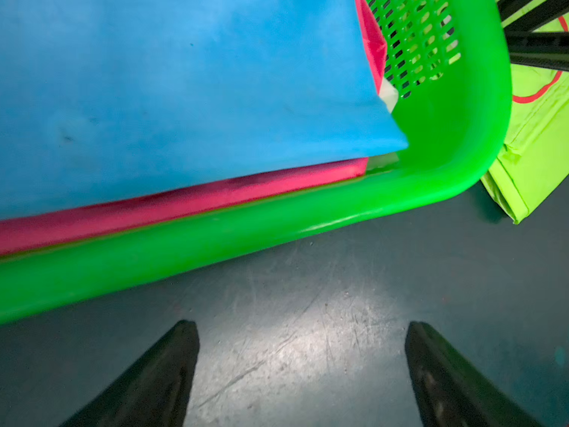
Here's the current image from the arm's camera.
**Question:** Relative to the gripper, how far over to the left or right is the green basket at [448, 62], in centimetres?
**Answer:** 8.0 right

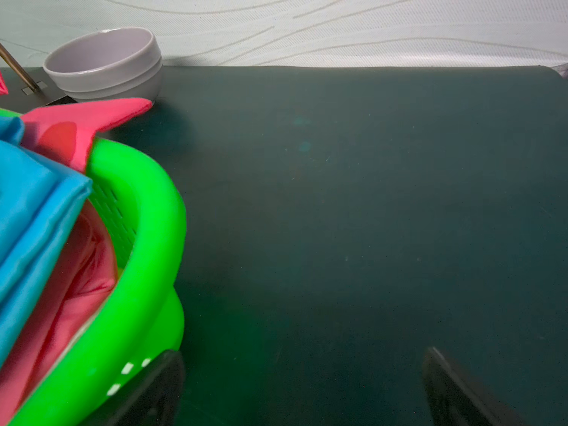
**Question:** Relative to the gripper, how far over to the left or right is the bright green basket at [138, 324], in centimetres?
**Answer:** 4.5 left

